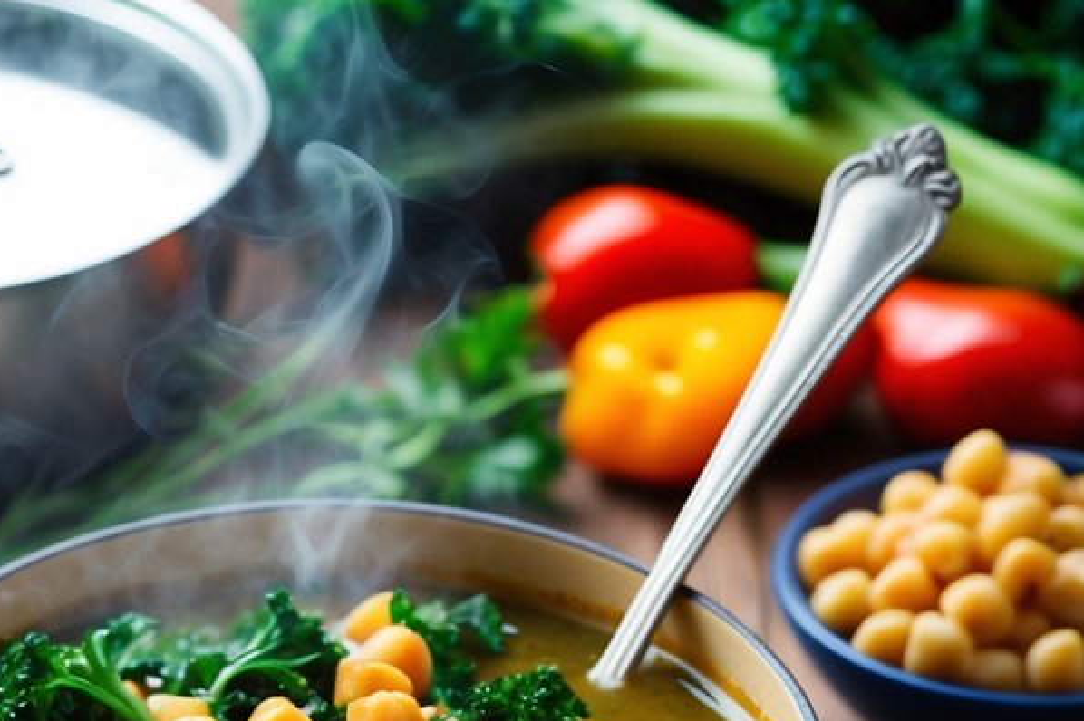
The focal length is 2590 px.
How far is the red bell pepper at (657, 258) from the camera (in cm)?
306.2
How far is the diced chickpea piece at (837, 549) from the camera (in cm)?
252.5
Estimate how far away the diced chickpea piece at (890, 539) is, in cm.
249.4
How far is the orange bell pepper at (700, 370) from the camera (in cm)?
288.7
